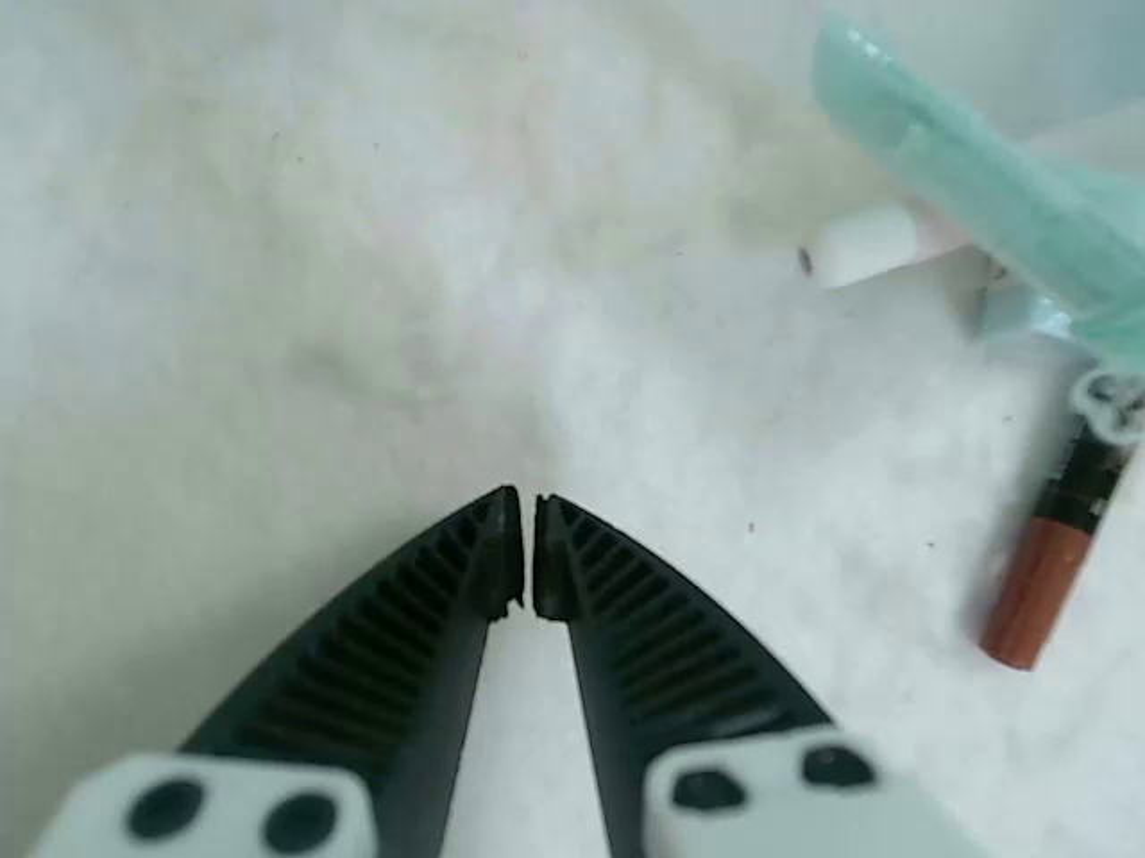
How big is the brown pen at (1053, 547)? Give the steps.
Actual size ≈ 4.7 cm
Endpoints: (1003, 661), (1101, 441)
Apparent size = √((1101 - 1003)² + (661 - 441)²) = 241 px
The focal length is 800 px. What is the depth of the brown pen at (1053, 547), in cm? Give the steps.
Depth = focal length · actual size / apparent size = 800 · 4.7 / 241 = 15.6 cm
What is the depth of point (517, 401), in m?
0.163
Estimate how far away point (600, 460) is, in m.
0.162
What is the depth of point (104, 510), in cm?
15.5
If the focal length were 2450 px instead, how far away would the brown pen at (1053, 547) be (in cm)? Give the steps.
Depth = focal length · actual size / apparent size = 2450 · 4.7 / 241 = 47.8 cm
